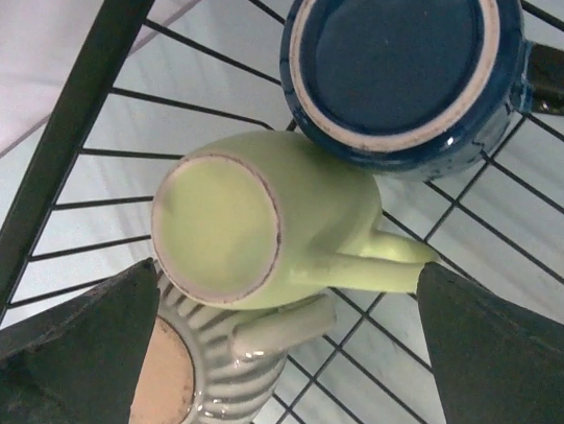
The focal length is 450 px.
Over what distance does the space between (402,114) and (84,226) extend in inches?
11.63

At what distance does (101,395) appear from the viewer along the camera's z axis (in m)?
0.104

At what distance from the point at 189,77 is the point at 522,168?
8.63 inches

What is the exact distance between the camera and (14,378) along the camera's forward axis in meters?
0.072

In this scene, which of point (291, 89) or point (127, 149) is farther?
point (127, 149)

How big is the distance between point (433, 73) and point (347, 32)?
1.32 inches

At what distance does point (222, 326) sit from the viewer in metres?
0.208

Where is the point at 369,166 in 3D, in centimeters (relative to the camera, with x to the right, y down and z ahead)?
(3.1, -1.6, 15.9)

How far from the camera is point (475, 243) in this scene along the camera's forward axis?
0.245 meters

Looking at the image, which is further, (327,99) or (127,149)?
(127,149)

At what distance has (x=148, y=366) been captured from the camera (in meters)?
0.211

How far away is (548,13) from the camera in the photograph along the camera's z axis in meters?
0.225

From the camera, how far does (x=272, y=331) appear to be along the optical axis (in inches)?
8.23

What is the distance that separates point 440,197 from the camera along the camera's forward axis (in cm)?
25.2

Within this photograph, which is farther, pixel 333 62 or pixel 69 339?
pixel 333 62

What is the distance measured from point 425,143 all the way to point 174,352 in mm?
143

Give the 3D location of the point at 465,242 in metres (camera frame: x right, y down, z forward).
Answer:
(0.102, 0.017, 0.247)

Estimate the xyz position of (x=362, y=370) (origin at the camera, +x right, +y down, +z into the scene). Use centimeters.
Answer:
(4.9, 9.7, 27.2)

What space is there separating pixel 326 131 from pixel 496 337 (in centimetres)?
9.2

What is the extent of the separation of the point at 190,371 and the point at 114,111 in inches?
8.70

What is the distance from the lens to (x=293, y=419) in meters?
0.294

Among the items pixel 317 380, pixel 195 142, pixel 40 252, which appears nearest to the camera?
pixel 317 380

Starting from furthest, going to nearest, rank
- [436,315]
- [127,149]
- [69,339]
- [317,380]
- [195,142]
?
[127,149], [195,142], [317,380], [436,315], [69,339]
